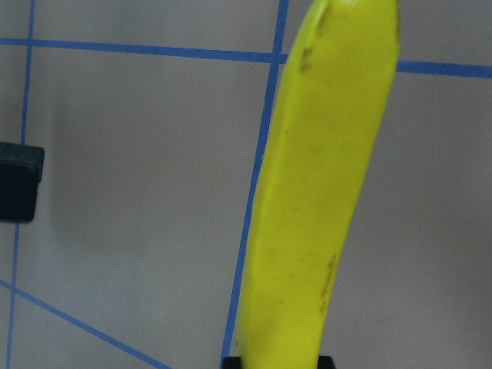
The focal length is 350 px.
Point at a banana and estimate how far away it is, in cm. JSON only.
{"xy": [339, 73], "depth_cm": 9.5}
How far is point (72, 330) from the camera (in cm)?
53.7
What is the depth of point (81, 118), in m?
0.498
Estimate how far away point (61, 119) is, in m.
0.515
